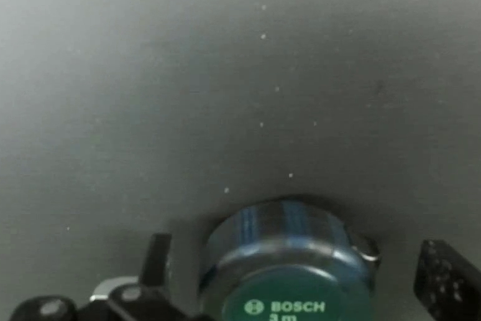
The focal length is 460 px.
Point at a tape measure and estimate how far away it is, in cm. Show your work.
Pixel: (288, 265)
Endpoints: (202, 269), (373, 284)
Span in pixels = √((373 - 202)² + (284 - 269)²) = 172 px
Actual span ≈ 5.6 cm
Depth = focal length · actual span / span in pixels = 460 · 5.6 / 172 = 15.0 cm
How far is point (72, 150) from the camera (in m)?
0.17
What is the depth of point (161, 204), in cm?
17.5
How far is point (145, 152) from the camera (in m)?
0.17
